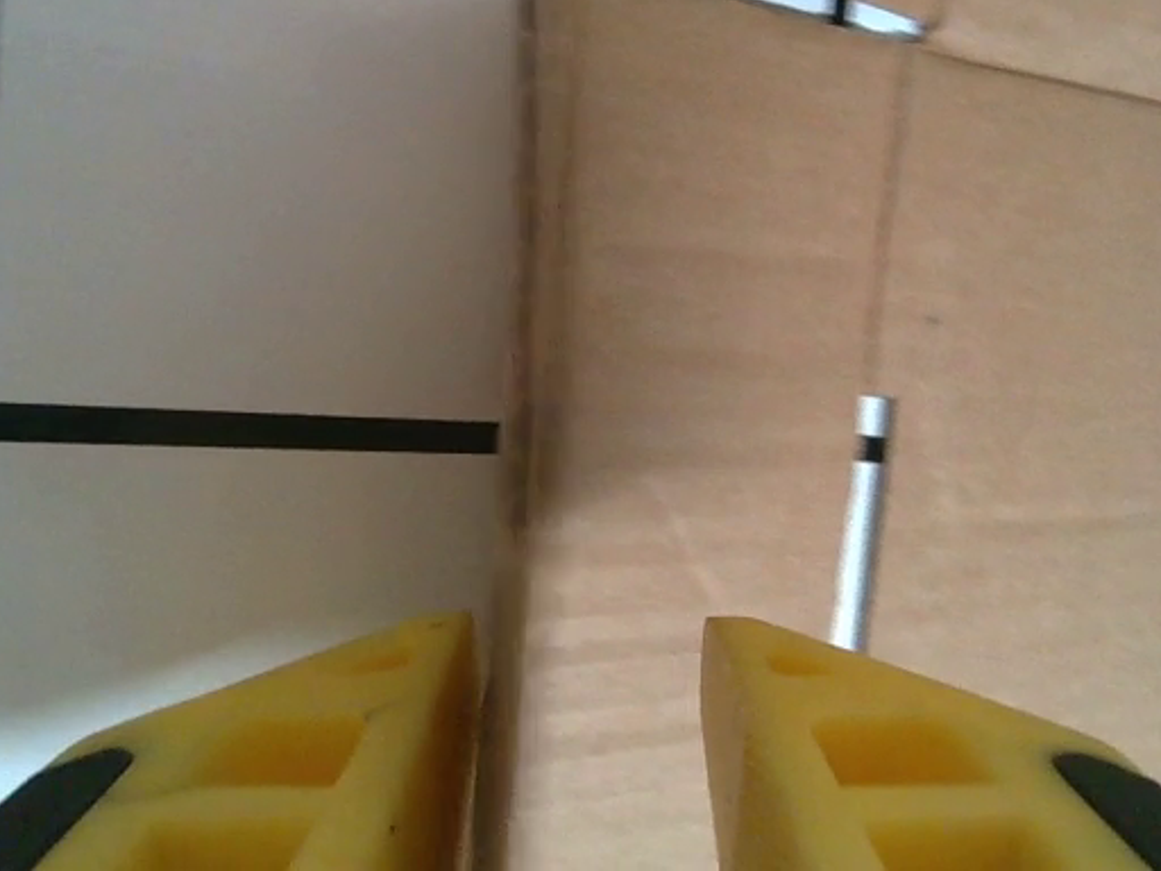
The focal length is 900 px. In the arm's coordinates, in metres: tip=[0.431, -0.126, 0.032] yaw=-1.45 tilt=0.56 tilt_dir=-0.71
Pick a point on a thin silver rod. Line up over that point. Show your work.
Thin silver rod: pixel (865, 520)
Spot straight below the gripper: (513, 586)
Offset right in the image ≈ 0.057 m
Offset up in the image ≈ 0.001 m
Image right, in the arm's axes = (cos(yaw), sin(yaw)) = (cos(-1.45), sin(-1.45)) = (0.121, -0.993)
Image up, in the arm's axes = (-sin(yaw), cos(yaw)) = (0.993, 0.121)
Move = offset right × image right + offset up × image up = 0.057 × (0.121, -0.993) + 0.001 × (0.993, 0.121) = (0.008, -0.056) m
New position = tip + move = (0.431, -0.126) + (0.008, -0.056) = (0.439, -0.182) m
Length of the move = √(0.008² + (-0.056)²) = 0.057 m
Lined up before the move (within 0.02 m)? 0.057 ≥ 0.02, so no
